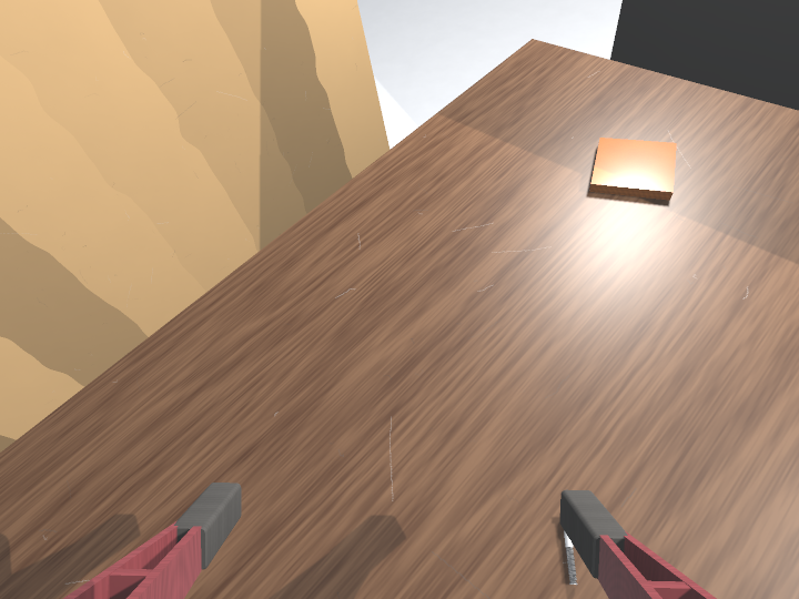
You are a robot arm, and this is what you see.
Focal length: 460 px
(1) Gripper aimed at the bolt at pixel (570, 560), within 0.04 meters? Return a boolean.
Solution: False
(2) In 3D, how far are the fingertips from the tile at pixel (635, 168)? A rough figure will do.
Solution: 0.26 meters.
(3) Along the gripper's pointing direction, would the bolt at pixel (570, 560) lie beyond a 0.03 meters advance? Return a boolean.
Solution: True
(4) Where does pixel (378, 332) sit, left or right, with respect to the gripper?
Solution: Left.
